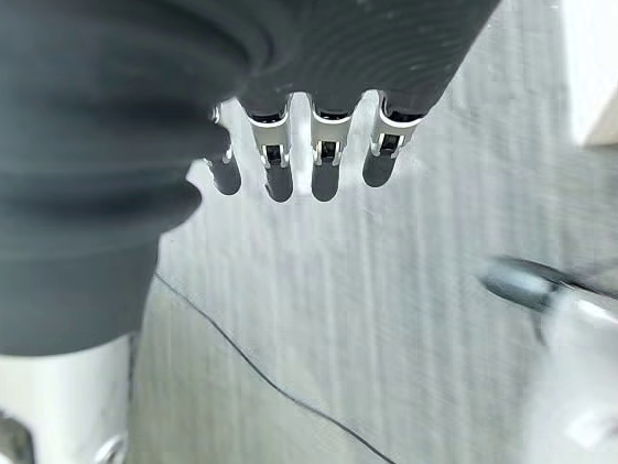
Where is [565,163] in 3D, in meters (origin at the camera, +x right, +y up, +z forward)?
(0.389, 0.103, 0.548)

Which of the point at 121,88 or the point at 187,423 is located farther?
the point at 187,423

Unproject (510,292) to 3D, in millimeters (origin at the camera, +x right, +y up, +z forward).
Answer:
(330, -100, 584)

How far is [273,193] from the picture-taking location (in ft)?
0.62

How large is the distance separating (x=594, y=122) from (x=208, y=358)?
960 millimetres

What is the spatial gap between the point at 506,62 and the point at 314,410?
78.5 centimetres

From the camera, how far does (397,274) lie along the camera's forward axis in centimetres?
69.1

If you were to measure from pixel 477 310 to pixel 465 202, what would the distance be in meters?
0.19

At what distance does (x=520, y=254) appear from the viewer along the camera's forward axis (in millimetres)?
579

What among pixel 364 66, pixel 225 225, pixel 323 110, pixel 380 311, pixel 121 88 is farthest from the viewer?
pixel 225 225

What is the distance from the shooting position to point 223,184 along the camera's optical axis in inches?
6.48

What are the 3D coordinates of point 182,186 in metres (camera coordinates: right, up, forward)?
(-0.025, 0.009, 0.068)

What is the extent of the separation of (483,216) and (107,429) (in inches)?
25.22

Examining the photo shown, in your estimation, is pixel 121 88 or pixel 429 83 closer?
pixel 121 88

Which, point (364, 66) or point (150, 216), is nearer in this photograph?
point (150, 216)

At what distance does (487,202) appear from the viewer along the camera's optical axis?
605 millimetres

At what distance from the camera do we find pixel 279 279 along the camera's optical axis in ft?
2.77

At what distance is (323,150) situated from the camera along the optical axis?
0.539 ft

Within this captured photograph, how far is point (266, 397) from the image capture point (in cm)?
86.7

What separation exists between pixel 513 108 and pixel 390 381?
54.1cm

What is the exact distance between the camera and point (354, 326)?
2.440ft

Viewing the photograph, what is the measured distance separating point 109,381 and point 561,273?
0.65 metres

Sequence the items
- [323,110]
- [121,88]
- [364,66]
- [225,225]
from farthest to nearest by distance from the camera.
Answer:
1. [225,225]
2. [323,110]
3. [364,66]
4. [121,88]
